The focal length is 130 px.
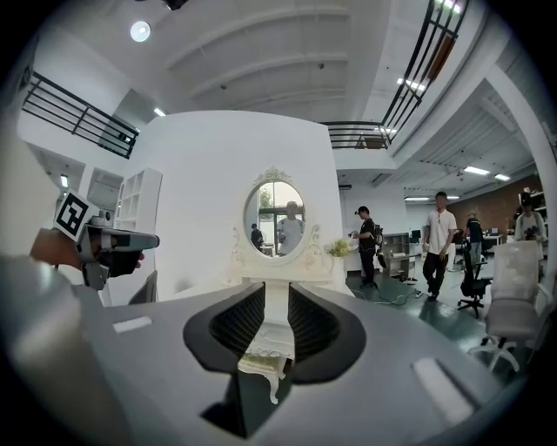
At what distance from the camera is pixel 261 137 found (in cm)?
113.6

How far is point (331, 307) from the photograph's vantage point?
67mm

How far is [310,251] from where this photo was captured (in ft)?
2.99

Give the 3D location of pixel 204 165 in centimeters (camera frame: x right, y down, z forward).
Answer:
(-77.1, -59.3, 124.8)

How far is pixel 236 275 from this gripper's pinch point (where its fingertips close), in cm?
90.4

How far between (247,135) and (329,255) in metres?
1.33

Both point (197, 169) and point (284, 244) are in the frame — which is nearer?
point (284, 244)

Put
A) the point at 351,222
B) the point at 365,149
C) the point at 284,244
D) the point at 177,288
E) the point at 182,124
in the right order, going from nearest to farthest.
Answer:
the point at 284,244 < the point at 177,288 < the point at 182,124 < the point at 365,149 < the point at 351,222

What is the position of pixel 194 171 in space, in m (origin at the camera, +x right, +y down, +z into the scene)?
(-0.915, -0.547, 1.273)

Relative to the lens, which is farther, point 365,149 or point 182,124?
point 365,149

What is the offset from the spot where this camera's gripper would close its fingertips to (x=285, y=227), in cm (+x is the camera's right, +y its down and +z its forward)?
(7.5, 0.4, 89.6)

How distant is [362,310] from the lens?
0.193 ft

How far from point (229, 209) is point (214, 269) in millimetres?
555

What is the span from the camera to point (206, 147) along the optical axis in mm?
1286

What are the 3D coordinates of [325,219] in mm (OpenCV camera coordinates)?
(353, -3, 931)

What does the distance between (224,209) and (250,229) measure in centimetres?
30.6

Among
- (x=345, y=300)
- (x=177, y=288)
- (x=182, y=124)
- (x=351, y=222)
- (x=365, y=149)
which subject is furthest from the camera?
(x=351, y=222)

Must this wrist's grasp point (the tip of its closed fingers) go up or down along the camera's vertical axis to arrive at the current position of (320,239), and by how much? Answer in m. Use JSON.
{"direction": "down", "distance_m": 0.083}

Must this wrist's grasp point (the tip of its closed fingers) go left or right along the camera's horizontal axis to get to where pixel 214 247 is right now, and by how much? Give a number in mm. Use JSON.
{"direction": "left", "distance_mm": 549}

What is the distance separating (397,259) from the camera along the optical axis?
10.283ft

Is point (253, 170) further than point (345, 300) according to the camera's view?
Yes

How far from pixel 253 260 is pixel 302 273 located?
15.17 inches

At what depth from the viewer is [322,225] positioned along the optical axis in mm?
930

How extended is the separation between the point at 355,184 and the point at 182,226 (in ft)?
14.28

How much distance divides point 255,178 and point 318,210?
0.59 meters

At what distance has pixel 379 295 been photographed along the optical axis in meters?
2.16

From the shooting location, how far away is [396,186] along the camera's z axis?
3349 millimetres
